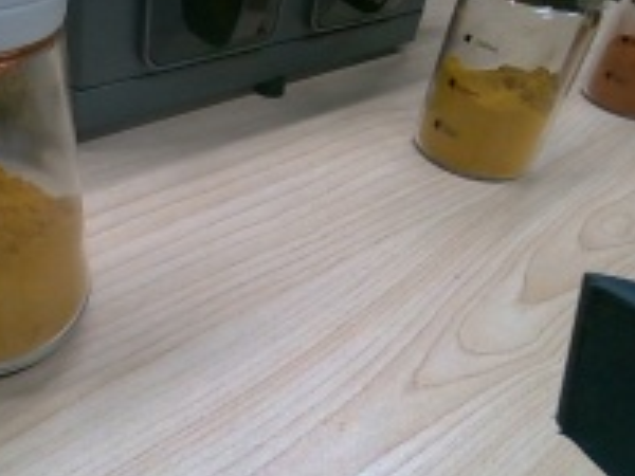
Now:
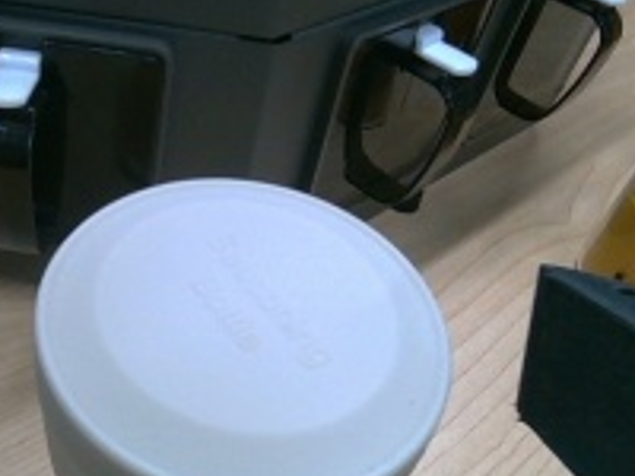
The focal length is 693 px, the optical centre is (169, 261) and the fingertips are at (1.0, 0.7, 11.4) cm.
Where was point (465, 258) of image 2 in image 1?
[315, 126]
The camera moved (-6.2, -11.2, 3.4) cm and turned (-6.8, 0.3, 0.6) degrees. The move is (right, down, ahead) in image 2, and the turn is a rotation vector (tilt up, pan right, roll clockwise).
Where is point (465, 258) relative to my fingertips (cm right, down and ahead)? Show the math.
Same point in image 1: (315, 126)
Lens distortion: small
Corrected for the turn = (315, 126) rotated by (6.8, -0.3, -0.6) degrees = (314, 37)
Shift in y = 37 - 258 = -221 px
Pixels from centre = 37 - 261 = -224 px
Depth = (focal length * move down - pixels from centre * move ahead) / shift = (693 * (-11.2) - (-224) * 3.4) / (-221) = (-7761.6 - (-761.6)) / (-221) = -7000 / (-221) = 31.7 cm
Right of the camera = (x - centre x) * depth / focal length = (465 - 169) * 31.7 / 693 = 13.5 cm
Down from the camera = (y - centre y) * depth / focal length = (258 - 261) * 31.7 / 693 = -0.1 cm
From the fingertips = (right, down, depth) - fingertips = (13.5, -0.1, 31.7) - (1.0, 0.7, 11.4) = (12.5, -0.8, 20.3) cm
If I closed now, would that point be between the fingertips? no
